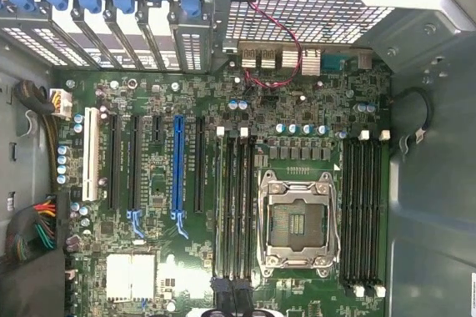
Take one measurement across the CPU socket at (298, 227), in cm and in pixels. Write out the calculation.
Real span ≈ 8.5 cm
Endpoints: (298, 181), (298, 268)
Apparent span = 268 − 181 = 87 px
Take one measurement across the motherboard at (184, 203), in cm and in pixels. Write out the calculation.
Real span ≈ 30.9 cm
Endpoints: (72, 207), (386, 197)
Apparent span = √((386 − 72)² + (207 − 197)²) = 314 px
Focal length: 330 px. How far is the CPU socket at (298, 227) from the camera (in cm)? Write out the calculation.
Distance = focal length × real span / apparent span = 330 × 8.5 / 87 = 32.2 cm
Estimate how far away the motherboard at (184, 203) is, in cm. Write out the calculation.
Distance = focal length × real span / apparent span = 330 × 30.9 / 314 = 32.5 cm
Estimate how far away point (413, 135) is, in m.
0.30
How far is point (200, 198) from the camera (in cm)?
32.0
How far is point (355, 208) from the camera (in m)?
0.32
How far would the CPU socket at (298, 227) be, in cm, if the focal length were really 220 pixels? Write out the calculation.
Distance = focal length × real span / apparent span = 220 × 8.5 / 87 = 21.5 cm
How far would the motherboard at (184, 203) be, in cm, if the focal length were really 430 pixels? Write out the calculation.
Distance = focal length × real span / apparent span = 430 × 30.9 / 314 = 42.3 cm
